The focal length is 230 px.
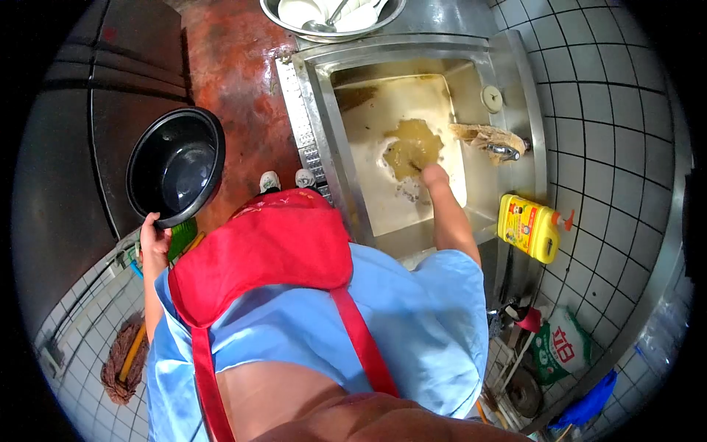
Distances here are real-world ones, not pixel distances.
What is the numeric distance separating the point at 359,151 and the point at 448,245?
397mm

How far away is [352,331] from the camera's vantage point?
179 millimetres

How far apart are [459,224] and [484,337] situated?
9.58 inches

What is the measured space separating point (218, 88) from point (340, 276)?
126.0 centimetres

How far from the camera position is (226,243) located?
224 millimetres

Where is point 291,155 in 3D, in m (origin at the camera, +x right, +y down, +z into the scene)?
(-0.343, -0.373, 1.141)

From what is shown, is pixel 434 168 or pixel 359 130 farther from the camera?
pixel 359 130

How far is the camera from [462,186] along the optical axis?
0.744 meters

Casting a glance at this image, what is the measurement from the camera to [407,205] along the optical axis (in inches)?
29.22

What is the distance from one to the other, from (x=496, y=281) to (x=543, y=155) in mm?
487

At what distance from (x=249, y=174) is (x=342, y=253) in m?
1.088

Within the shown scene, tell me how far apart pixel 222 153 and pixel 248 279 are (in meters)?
0.389

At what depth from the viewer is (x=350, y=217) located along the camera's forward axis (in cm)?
53.7

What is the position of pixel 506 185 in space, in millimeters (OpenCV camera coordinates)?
(458, -122, 571)

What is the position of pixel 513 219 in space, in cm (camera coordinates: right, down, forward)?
(44.5, -1.7, 52.4)

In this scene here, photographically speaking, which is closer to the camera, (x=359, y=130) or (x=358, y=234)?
(x=358, y=234)

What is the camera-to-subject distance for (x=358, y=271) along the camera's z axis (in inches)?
9.41

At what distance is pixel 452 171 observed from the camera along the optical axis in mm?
723

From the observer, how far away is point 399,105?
2.033ft

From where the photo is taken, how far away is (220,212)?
1.149 meters
